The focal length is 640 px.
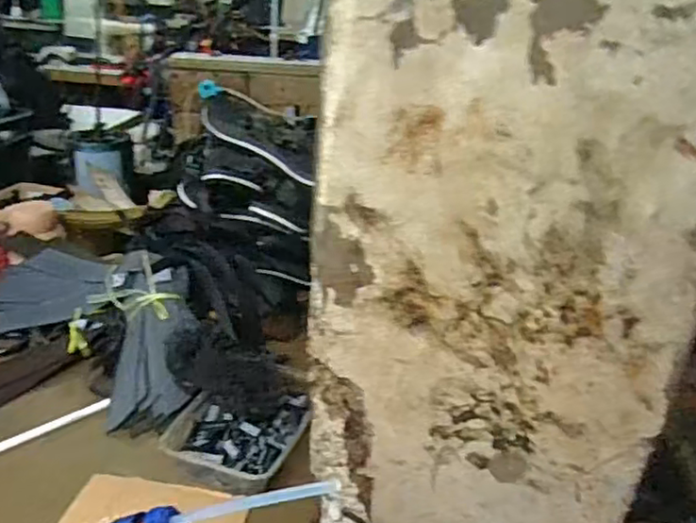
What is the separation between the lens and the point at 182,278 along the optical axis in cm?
81.0

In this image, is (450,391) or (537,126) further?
(450,391)

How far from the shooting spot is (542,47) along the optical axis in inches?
11.67

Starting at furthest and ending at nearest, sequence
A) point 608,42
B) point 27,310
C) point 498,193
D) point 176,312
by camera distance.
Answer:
point 27,310 → point 176,312 → point 498,193 → point 608,42

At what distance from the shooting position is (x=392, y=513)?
0.430 m

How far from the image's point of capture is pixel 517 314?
35.2 centimetres

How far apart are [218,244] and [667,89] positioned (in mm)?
633

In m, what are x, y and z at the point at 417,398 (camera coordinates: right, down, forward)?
(0.042, 0.083, 0.387)

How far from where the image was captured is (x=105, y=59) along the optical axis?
268.4cm

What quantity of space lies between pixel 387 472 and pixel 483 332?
12.2cm

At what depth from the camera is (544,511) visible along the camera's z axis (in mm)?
403

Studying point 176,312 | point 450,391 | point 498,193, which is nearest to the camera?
point 498,193

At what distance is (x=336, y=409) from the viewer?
408 millimetres

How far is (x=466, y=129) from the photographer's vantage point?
12.52 inches

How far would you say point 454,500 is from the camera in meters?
0.415

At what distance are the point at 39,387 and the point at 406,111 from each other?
60.3 centimetres

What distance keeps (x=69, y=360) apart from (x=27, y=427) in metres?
0.103

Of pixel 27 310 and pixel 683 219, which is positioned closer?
pixel 683 219

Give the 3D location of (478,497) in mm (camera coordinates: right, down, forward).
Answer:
(84, 152, 409)

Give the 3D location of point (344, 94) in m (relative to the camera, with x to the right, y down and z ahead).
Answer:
(-0.002, -0.084, 0.322)

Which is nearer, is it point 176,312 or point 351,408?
point 351,408

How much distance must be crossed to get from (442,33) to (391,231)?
0.105m

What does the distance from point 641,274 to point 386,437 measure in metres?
0.182
